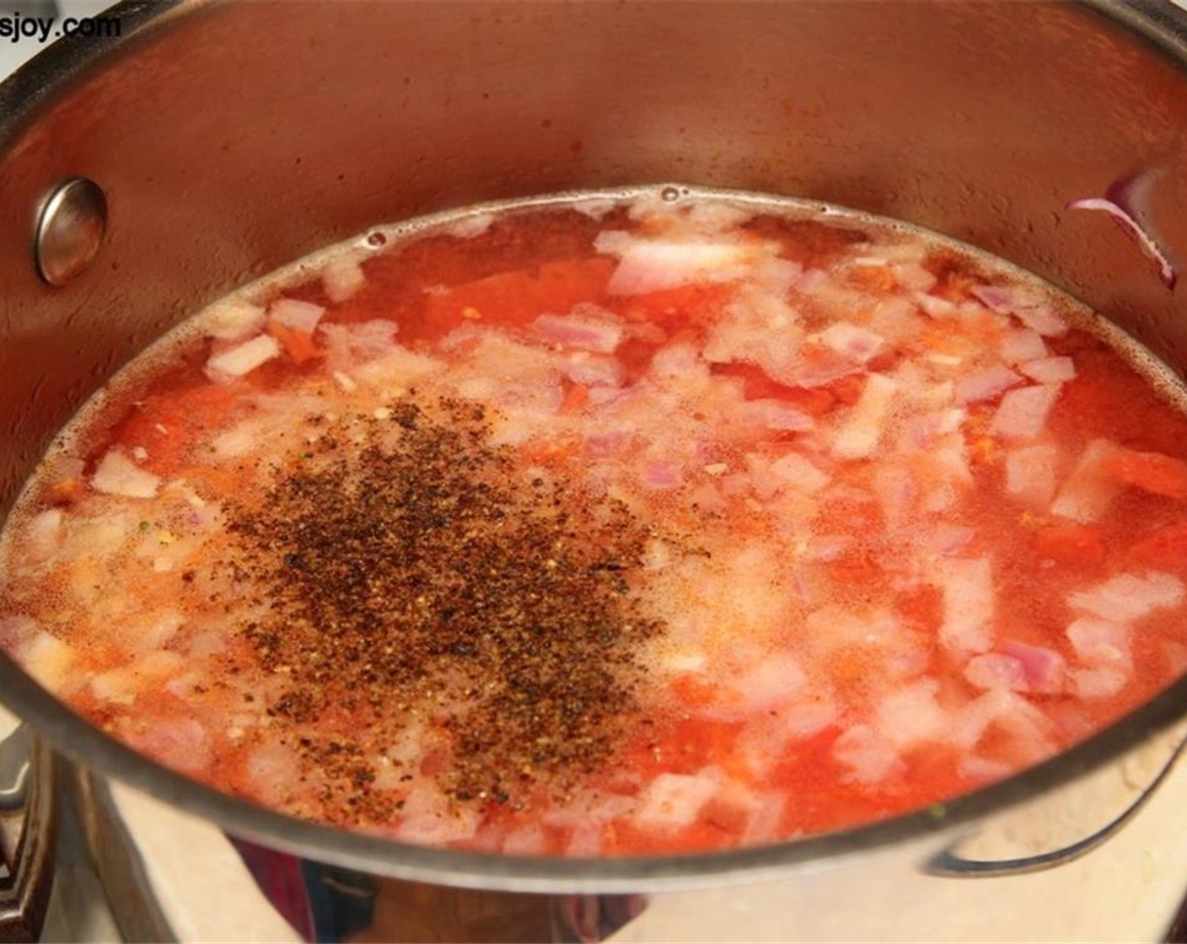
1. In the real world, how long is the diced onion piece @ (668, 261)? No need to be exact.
36 mm end to end.
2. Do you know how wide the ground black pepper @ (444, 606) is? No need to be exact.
Somewhere near 73 mm.
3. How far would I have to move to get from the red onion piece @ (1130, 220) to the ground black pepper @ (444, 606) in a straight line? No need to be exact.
Around 172 mm, point to point.
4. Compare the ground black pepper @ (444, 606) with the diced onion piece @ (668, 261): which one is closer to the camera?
The closer one is the ground black pepper.
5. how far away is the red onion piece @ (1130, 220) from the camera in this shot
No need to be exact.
That's 540 mm.
